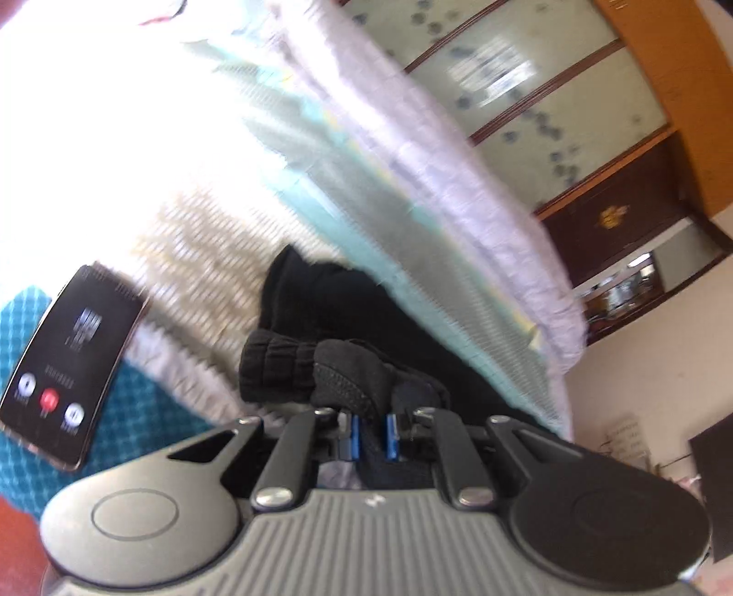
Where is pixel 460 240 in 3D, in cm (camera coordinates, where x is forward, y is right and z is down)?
(88.8, 22.8, -20.0)

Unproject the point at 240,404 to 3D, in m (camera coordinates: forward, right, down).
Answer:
(0.252, -0.108, 0.071)

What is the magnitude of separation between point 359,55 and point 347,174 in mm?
664

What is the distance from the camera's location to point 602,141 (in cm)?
164.3

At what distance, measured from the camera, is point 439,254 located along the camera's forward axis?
71.9cm

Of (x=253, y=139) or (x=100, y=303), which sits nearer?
(x=100, y=303)

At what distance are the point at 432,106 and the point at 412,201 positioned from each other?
0.66 meters

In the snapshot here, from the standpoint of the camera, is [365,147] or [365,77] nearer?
[365,147]

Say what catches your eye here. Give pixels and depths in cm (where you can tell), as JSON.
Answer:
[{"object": "pale purple quilt", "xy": [440, 184], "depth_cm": 92.2}, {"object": "bed", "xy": [193, 257], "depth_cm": 27.9}, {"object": "pants", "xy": [330, 317]}, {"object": "phone", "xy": [73, 367]}]

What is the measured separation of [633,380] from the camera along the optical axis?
1584 mm

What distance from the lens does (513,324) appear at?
0.89 metres

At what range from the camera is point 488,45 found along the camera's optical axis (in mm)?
1472

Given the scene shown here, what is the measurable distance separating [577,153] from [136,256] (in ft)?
7.73

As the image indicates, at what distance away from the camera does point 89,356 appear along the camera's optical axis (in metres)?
0.17

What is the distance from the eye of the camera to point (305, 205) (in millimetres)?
449

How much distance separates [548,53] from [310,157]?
1.97 m

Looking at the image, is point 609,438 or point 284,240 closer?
point 284,240

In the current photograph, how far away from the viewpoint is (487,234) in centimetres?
100.4
